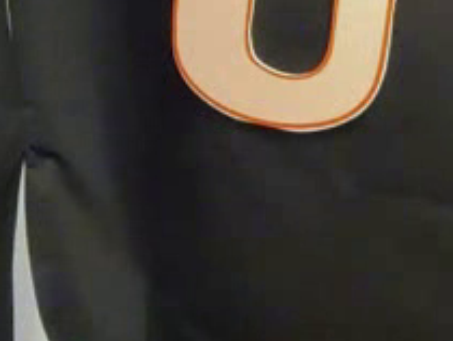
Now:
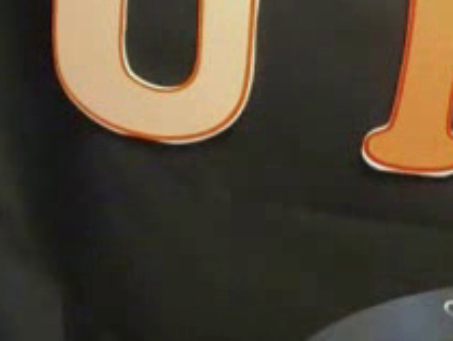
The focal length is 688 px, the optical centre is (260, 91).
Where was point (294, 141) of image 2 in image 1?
[422, 132]
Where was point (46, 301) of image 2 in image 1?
[132, 294]
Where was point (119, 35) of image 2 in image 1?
[246, 20]
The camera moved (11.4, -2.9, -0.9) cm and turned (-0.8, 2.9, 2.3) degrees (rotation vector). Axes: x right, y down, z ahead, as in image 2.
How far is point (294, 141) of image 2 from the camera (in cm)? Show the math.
In image 1: (422, 132)
Lens distortion: too large to triangulate
Depth by eye ~ 80.8 cm
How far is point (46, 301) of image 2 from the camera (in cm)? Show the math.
In image 1: (132, 294)
Lens distortion: too large to triangulate
Depth by eye ~ 103.5 cm
